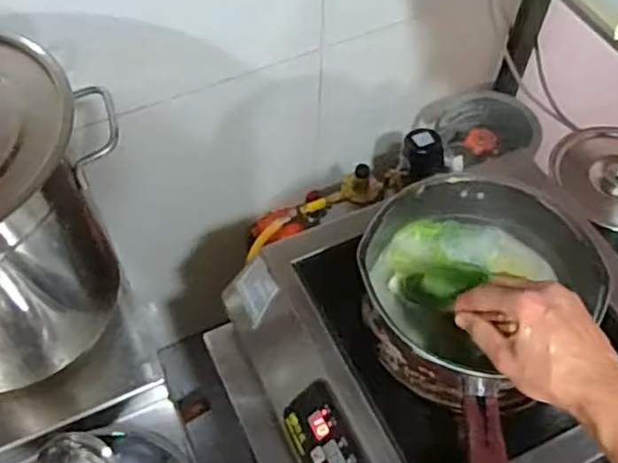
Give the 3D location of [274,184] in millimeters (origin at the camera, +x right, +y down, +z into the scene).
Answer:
(-74, -94, 1348)

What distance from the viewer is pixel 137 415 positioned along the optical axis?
2.644 feet

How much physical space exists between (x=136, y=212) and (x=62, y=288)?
0.518 meters

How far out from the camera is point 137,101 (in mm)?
1079

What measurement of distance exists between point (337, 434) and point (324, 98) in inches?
27.85

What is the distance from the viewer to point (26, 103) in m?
0.641

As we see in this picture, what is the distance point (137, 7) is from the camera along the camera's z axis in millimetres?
1013

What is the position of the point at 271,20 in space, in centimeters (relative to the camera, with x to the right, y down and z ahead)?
(-6.3, -33.9, 107.3)

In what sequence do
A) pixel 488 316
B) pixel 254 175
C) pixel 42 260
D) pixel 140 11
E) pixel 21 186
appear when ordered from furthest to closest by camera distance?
pixel 254 175 → pixel 140 11 → pixel 42 260 → pixel 21 186 → pixel 488 316

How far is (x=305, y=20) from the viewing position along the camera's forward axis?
1078 millimetres

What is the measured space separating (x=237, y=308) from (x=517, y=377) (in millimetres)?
406

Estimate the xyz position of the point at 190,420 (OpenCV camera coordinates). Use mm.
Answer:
(-257, 407, 1393)

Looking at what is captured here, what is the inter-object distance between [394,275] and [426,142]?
0.489 metres

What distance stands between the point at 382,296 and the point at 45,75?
416mm

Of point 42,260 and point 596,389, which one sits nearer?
point 596,389

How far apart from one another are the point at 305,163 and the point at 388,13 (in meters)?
0.339

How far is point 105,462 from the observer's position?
0.754 metres

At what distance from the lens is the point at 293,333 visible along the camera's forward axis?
29.95 inches

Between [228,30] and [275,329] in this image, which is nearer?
[275,329]

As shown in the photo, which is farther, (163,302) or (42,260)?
(163,302)

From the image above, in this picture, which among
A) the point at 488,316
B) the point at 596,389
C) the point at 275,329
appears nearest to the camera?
the point at 596,389

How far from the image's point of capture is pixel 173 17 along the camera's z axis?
103.9 centimetres

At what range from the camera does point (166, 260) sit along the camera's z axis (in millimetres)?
1348
